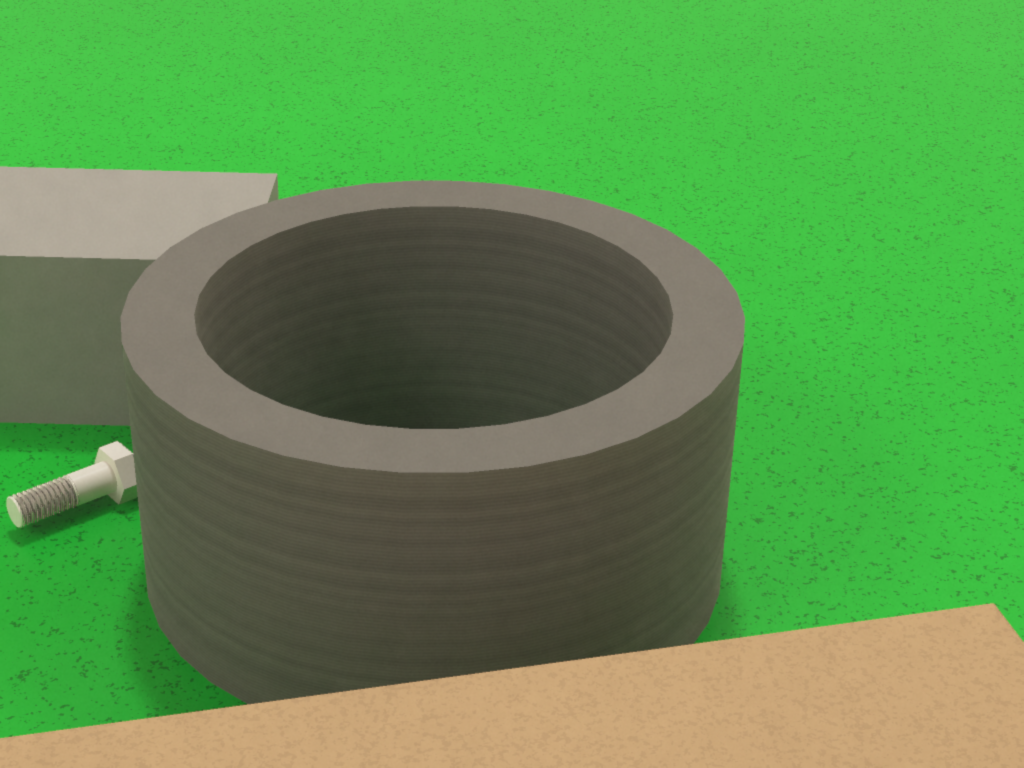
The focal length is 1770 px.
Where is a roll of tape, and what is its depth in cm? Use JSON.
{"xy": [429, 516], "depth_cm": 24.4}
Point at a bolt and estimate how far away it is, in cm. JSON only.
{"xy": [78, 487], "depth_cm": 31.0}
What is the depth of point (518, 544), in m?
0.249
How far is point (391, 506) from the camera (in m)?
0.243
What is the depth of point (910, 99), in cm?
50.0
